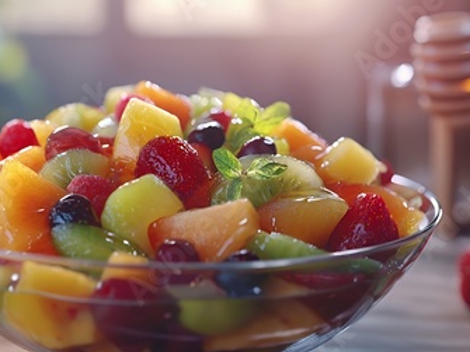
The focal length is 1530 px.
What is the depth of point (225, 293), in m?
0.52
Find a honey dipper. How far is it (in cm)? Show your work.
Location: (458, 104)
Edge pixels: (452, 11), (466, 222)
Span in the image = sqrt((466 - 452)**2 + (222 - 11)**2) = 211 px
Real span ~ 11.5 cm
Distance = focal length * real span / span in the image = 1530 * 11.5 / 211 = 83.4 cm
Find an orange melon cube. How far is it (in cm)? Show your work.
Location: (209, 229)
Edge pixels: (149, 234), (258, 223)
Span in the image = sqrt((258 - 149)**2 + (234 - 223)**2) = 110 px
Real span ~ 3.8 cm
Distance = focal length * real span / span in the image = 1530 * 3.8 / 110 = 52.9 cm
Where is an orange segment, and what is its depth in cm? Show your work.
Location: (23, 209)
Edge pixels: (16, 160), (27, 251)
Span in the image = sqrt((27 - 16)**2 + (251 - 160)**2) = 92 px
Real span ~ 3.3 cm
Distance = focal length * real span / span in the image = 1530 * 3.3 / 92 = 54.9 cm
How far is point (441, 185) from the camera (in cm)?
85.3
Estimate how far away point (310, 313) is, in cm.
54.0
